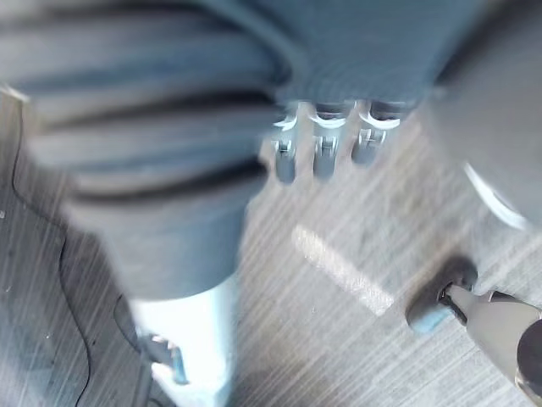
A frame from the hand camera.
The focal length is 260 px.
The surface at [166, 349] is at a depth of 16.1 cm.
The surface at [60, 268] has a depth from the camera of 92.8 cm.
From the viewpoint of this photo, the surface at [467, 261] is 56.5 cm away.
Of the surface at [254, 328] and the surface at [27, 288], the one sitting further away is the surface at [27, 288].
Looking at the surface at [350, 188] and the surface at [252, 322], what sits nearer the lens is the surface at [350, 188].
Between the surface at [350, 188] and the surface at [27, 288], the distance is 128.8 cm.
